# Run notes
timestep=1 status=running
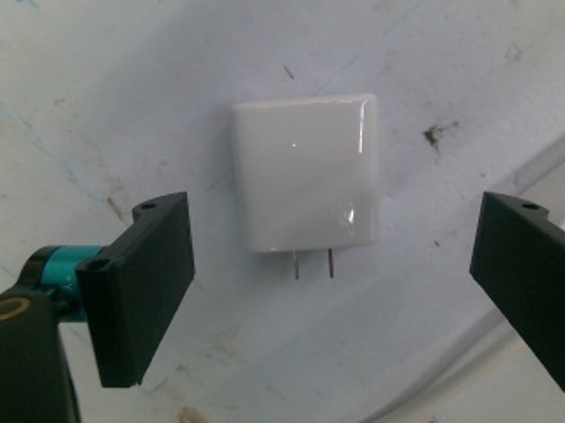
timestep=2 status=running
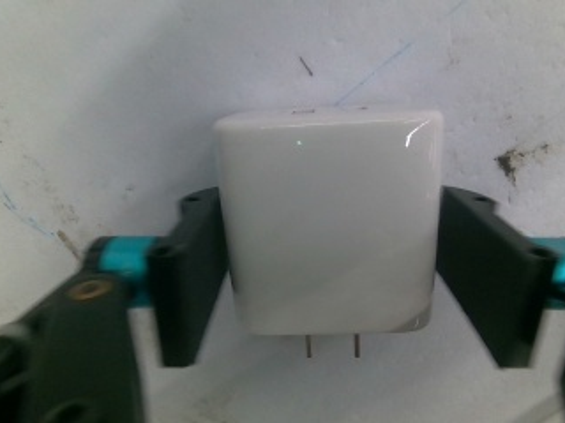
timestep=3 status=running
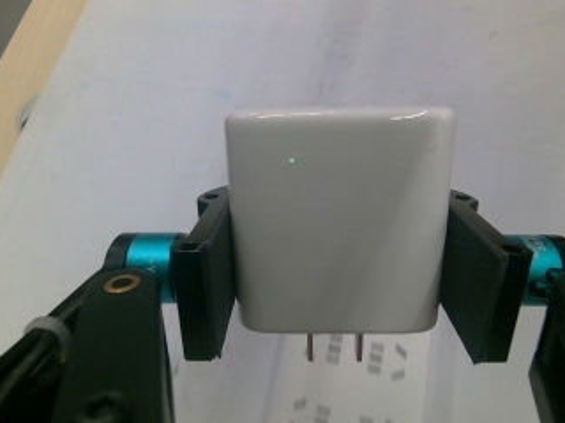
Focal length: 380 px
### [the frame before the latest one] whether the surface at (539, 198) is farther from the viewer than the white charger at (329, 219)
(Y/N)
Y

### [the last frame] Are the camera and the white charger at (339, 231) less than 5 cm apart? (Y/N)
N

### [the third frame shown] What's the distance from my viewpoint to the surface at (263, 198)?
8.4 cm

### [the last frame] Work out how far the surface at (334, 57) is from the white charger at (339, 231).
28.7 cm

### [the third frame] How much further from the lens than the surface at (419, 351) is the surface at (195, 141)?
10.5 cm

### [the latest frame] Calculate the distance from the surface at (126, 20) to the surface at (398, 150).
39.8 cm

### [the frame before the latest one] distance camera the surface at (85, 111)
10.3 cm

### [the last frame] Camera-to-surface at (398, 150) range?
8.0 cm

